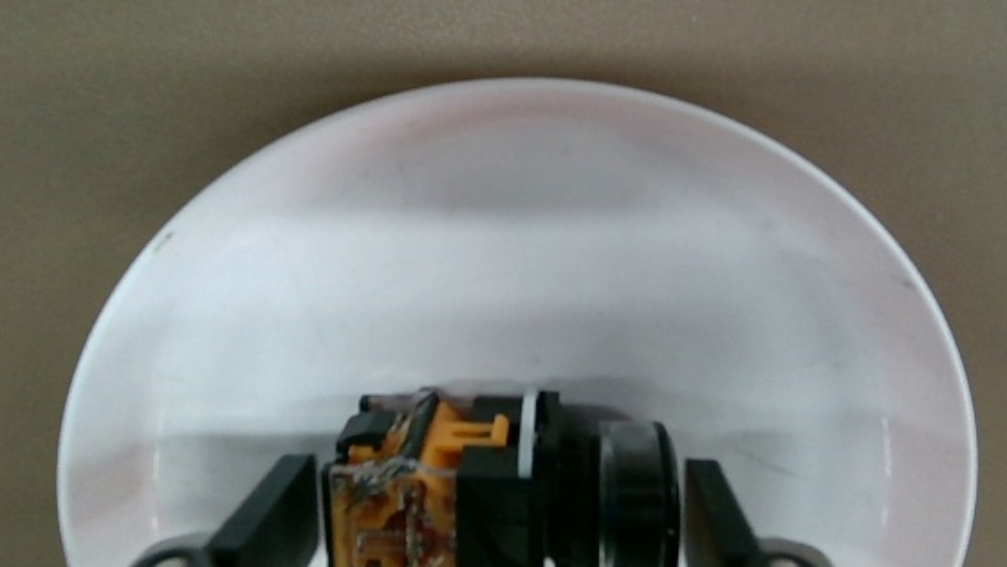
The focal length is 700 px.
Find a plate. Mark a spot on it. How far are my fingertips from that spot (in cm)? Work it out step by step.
Where the fingertips would meet: pixel (507, 483), depth ≈ 16.4 cm
Plate: pixel (607, 244), depth ≈ 14.6 cm
Forward = object depth - fingertip depth = 14.6 - 16.4 = -1.8 cm
Right of the fingertips ≈ 2.2 cm
Down from the fingertips ≈ -5.6 cm
Distance = sqrt(forward^2 + right^2 + down^2) = sqrt((-1.8)^2 + 2.2^2 + (-5.6)^2) = 6.3 cm
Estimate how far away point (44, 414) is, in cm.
15.3
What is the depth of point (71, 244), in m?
0.143
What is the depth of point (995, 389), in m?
0.161
